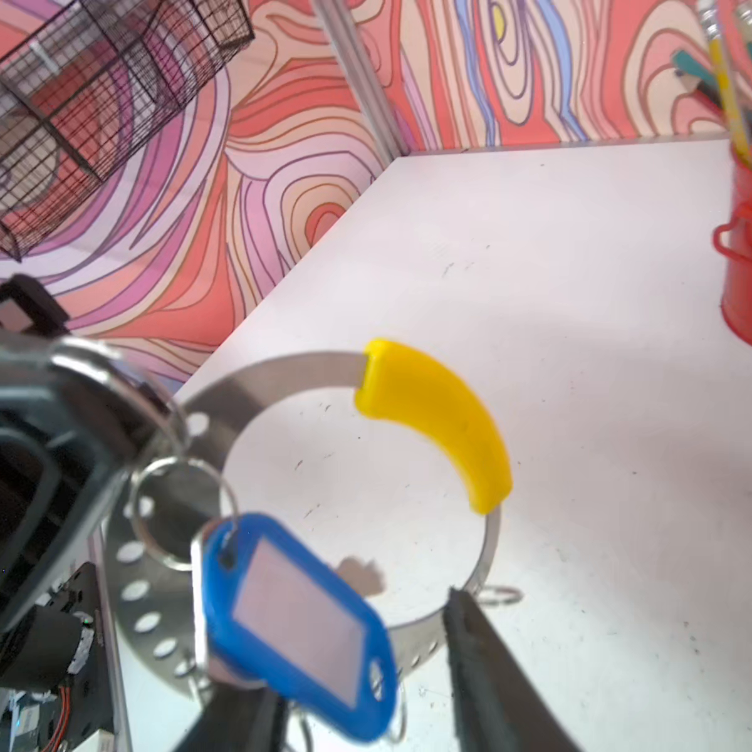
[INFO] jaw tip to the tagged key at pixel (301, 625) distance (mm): 29
